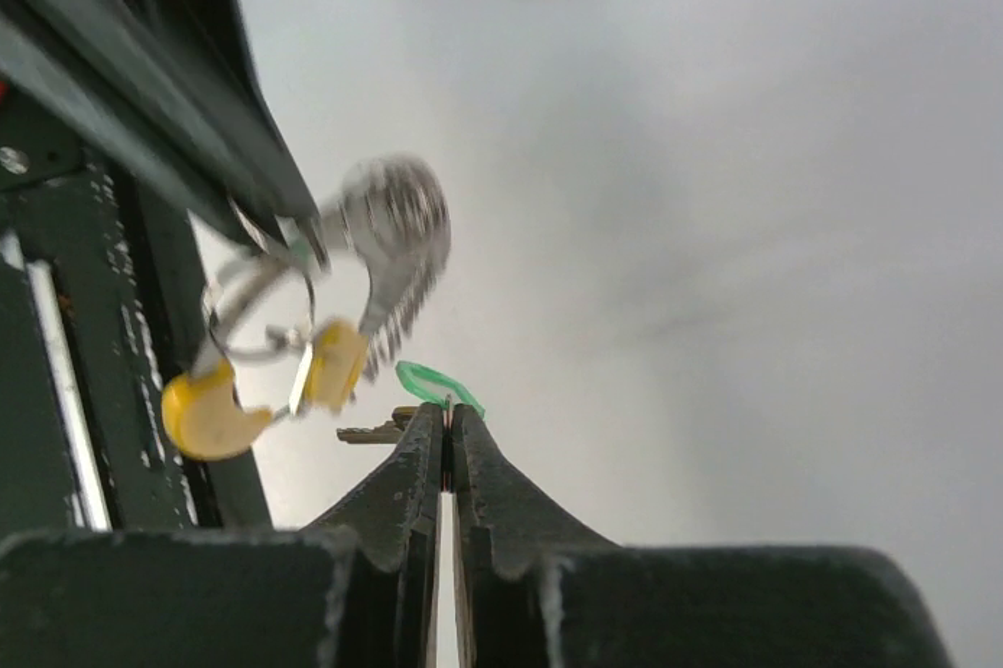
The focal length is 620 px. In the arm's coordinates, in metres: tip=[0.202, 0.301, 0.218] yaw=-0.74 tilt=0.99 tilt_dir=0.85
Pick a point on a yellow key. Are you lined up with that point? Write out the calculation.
Yellow key: at (213, 430)
Going straight down, the gripper lands at: (458, 412)
Offset right in the picture ≈ -0.055 m
Offset up in the picture ≈ -0.002 m
Picture right, in the arm's axes = (cos(yaw), sin(yaw)) = (cos(-0.74), sin(-0.74)) = (0.738, -0.674)
Picture up, in the arm's axes = (-sin(yaw), cos(yaw)) = (0.674, 0.738)
Move = offset right · picture right + offset up · picture up = -0.055 · (0.738, -0.674) + (-0.002) · (0.674, 0.738) = (-0.042, 0.036) m
Goal = tip + move = (0.202, 0.301) + (-0.042, 0.036) = (0.160, 0.337) m
Length of the move = √((-0.042)² + 0.036²) = 0.055 m
Lined up (within 0.02 m)? 0.055 ≥ 0.02, so no
